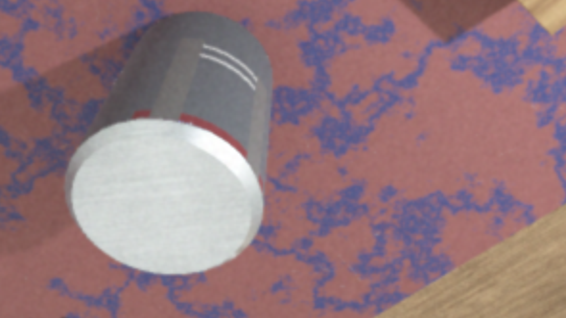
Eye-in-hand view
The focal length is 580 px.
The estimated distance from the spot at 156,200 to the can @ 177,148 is 1.0 inches.
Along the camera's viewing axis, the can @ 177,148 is 7.7 inches out.
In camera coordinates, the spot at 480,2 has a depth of 10.9 inches.
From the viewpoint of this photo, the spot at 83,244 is 14.8 inches away.
